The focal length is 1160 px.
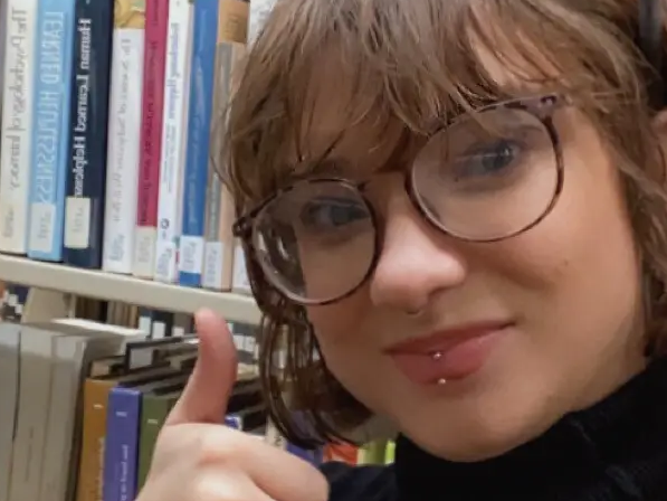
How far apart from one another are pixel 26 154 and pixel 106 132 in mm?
92

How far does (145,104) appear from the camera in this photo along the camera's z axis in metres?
1.23

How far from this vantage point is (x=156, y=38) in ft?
4.01

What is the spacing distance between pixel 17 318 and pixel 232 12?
3.39 feet

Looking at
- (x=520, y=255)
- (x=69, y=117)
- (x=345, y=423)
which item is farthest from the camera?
(x=69, y=117)

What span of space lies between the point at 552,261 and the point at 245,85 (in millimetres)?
247

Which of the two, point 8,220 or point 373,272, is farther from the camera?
point 8,220

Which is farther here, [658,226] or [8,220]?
[8,220]

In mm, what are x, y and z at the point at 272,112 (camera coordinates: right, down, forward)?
(-39, -86, 737)

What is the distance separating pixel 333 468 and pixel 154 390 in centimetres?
47

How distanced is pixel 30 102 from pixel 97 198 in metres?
0.13

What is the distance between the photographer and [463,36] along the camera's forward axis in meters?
0.67

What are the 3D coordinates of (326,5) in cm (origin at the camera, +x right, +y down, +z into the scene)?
(0, -15, 71)

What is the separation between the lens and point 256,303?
3.34 ft

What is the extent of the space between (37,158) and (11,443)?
0.39 metres

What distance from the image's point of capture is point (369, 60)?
0.68 metres

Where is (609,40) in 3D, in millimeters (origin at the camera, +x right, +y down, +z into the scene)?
(159, -120, 680)

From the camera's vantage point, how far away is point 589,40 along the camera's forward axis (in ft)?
2.21

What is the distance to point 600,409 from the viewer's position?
66 cm

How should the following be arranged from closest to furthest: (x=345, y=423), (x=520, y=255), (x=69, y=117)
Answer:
(x=520, y=255) < (x=345, y=423) < (x=69, y=117)

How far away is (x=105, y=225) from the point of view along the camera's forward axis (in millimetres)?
1237

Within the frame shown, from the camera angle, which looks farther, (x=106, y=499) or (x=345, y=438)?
(x=106, y=499)

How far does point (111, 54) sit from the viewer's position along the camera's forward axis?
1249 mm
